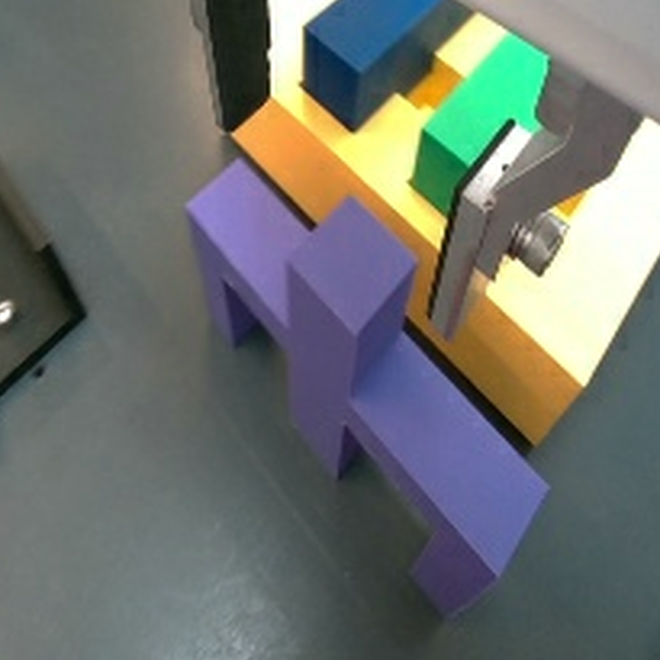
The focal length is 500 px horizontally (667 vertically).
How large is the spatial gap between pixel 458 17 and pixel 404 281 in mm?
166

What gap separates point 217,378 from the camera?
0.251 m

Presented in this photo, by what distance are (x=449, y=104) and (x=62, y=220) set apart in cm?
22.0

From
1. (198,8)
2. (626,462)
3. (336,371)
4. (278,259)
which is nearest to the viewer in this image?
(198,8)

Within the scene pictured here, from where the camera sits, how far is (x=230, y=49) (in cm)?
15.8

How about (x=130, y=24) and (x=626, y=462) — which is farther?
(x=130, y=24)

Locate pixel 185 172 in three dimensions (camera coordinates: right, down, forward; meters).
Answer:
(-0.089, -0.073, 0.301)

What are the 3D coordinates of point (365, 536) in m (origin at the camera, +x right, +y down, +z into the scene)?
(0.015, 0.068, 0.226)

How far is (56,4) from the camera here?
36.0 cm

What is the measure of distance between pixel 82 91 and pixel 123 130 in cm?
4.4

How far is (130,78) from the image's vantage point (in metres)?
0.331

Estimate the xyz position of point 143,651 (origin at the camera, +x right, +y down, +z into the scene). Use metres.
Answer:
(-0.076, 0.098, 0.204)

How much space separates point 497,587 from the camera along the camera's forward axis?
0.723 ft

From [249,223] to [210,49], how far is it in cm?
6.0

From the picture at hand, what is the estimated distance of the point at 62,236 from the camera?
28.0 centimetres

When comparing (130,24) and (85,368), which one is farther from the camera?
(130,24)

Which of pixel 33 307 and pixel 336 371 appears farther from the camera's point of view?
pixel 33 307

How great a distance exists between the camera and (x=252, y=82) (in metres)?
0.171

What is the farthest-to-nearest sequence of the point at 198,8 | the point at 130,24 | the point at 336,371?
the point at 130,24 → the point at 336,371 → the point at 198,8

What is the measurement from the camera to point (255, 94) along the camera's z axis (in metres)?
0.175

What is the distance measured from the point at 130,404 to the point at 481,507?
16.7 centimetres

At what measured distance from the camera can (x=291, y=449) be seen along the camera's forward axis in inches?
9.42

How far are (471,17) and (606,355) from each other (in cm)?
15.7
